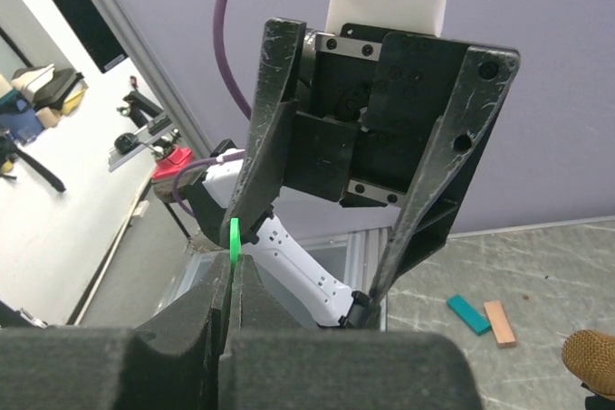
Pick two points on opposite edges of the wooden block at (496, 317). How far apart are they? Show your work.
True size ≈ 7.6 cm
Opposite edges: (490, 301), (508, 346)
Size in the image = √((508 − 490)² + (346 − 301)²) = 48 px
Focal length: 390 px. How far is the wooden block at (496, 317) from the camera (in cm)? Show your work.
Distance from the camera = focal length × true size ÷ size in the image = 390 × 7.6 ÷ 48 = 61.8 cm
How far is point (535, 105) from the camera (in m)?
0.618
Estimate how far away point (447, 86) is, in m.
0.194
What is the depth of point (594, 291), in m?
0.611
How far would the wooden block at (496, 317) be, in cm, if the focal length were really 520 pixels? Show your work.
Distance from the camera = focal length × true size ÷ size in the image = 520 × 7.6 ÷ 48 = 82.3 cm
